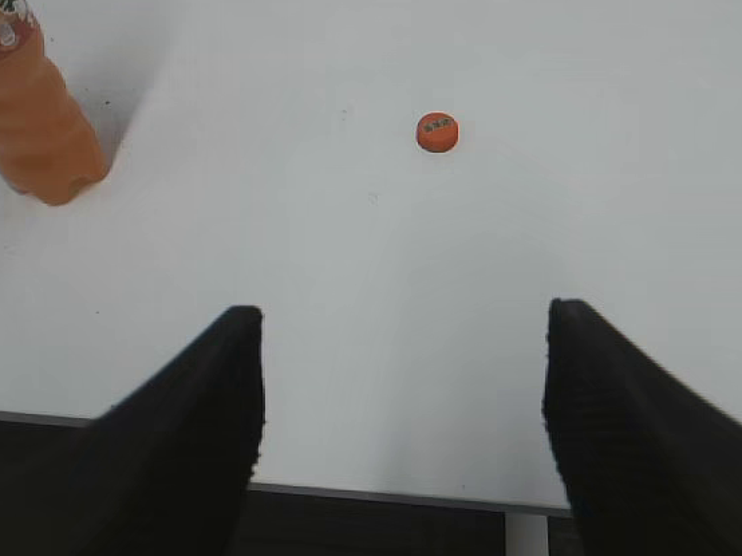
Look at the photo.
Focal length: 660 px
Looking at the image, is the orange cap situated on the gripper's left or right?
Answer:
Right.
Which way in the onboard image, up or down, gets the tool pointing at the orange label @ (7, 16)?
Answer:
Up.
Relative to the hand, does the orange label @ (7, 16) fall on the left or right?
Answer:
Left.
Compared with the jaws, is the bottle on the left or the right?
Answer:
Left.
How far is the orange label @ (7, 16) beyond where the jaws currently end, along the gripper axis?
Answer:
Around 25.2 cm.
